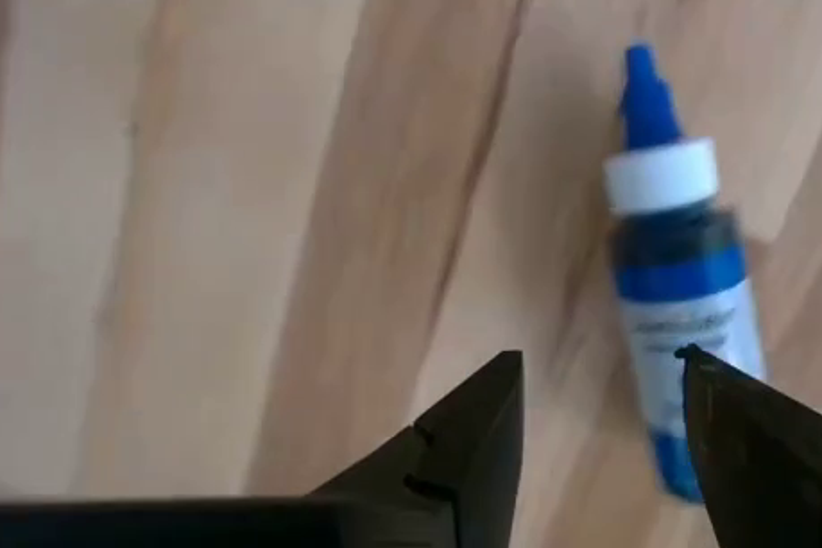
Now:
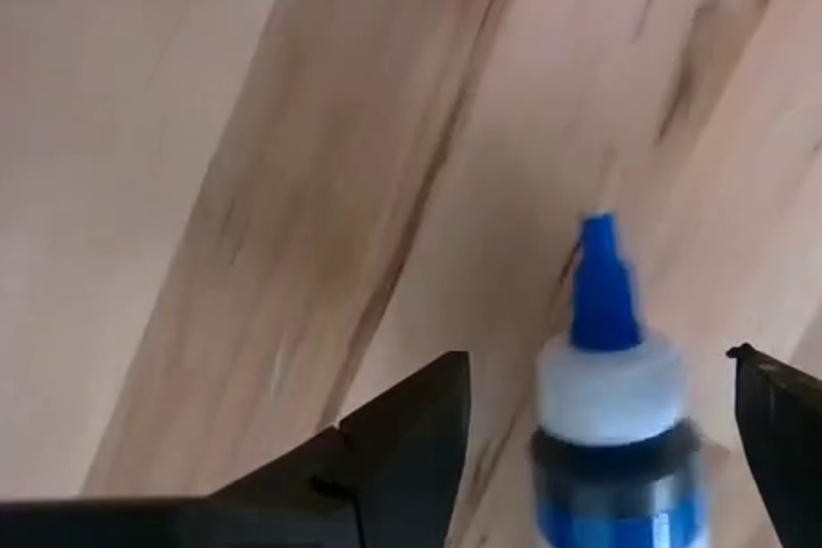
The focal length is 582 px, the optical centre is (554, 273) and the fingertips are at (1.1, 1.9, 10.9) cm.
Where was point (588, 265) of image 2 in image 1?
[633, 84]
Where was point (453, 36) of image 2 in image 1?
out of view
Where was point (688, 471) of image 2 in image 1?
[730, 232]
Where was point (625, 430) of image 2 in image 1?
[676, 196]
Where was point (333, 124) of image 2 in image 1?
[432, 27]
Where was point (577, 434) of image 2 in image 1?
[640, 206]
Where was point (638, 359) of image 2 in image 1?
[681, 146]
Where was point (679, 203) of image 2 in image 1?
[702, 41]
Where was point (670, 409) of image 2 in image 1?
[711, 177]
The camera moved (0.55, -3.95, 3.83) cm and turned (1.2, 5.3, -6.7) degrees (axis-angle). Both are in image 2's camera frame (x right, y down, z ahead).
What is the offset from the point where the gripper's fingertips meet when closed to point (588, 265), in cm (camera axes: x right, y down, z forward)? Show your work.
In image 1: (633, 84)
Lens distortion: small
Corrected for the turn = (633, 84) rotated by (-1.2, -5.3, 6.7) degrees = (599, 106)
Disparity in y = 106 - 265 = -159 px
Pixels from centre = 106 - 273 = -167 px
Depth = (focal length × move down - pixels from centre × move ahead) / disparity = (582 × (-3.95) - (-167) × 3.83) / (-159) = (-2298.9 - (-639.61)) / (-159) = -1659.29 / (-159) = 10.4 cm
Right of the camera = (x - centre x) × depth / focal length = (588 - 554) × 10.4 / 582 = 0.6 cm
Down from the camera = (y - centre y) × depth / focal length = (265 - 273) × 10.4 / 582 = -0.1 cm
From the fingertips = (right, down, depth) - fingertips = (0.6, -0.1, 10.4) - (1.1, 1.9, 10.9) = (-0.5, -2.0, -0.5) cm
Between the fingers? no
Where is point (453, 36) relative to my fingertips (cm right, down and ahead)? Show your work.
In image 1: out of view, so can't triangulate
Depth ≈ 11.3 cm
Right of the camera = (x - centre x) × depth / focal length = (453 - 554) × 11.3 / 582 = -2.0 cm
Down from the camera = (y - centre y) × depth / focal length = (36 - 273) × 11.3 / 582 = -4.6 cm
From the fingertips = (right, down, depth) - fingertips = (-2.0, -4.6, 11.3) - (1.1, 1.9, 10.9) = (-3.1, -6.5, 0.4) cm
Between the fingers? no
